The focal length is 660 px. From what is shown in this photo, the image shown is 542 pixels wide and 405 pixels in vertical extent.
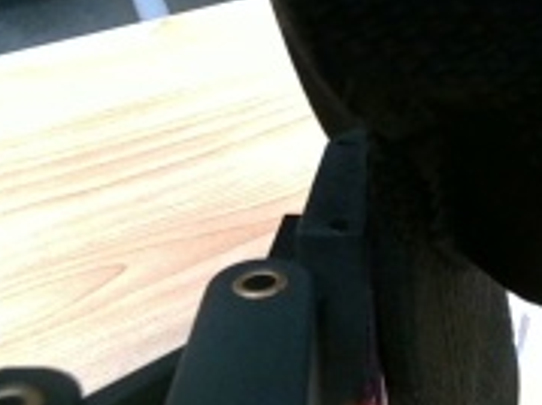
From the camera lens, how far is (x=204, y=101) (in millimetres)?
349

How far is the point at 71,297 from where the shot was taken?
27.7 cm

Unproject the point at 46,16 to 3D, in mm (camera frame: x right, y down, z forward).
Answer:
(-514, -442, 1638)

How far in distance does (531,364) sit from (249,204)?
0.14 meters

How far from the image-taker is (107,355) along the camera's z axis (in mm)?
258

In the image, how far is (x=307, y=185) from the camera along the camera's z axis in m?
0.30

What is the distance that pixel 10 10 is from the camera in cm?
166.6

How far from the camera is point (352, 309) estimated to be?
77mm

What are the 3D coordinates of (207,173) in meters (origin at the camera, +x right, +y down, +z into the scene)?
(-0.027, -0.014, 0.315)

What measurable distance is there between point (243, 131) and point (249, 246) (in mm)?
72

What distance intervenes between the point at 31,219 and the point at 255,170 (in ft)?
0.32

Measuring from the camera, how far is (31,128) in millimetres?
345

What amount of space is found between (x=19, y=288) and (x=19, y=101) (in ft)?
0.39

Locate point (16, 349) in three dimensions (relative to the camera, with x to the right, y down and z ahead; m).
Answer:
(-0.089, 0.052, 0.264)

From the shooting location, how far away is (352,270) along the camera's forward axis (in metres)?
0.08

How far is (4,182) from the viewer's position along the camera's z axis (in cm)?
32.3

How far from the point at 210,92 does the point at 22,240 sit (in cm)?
11.5
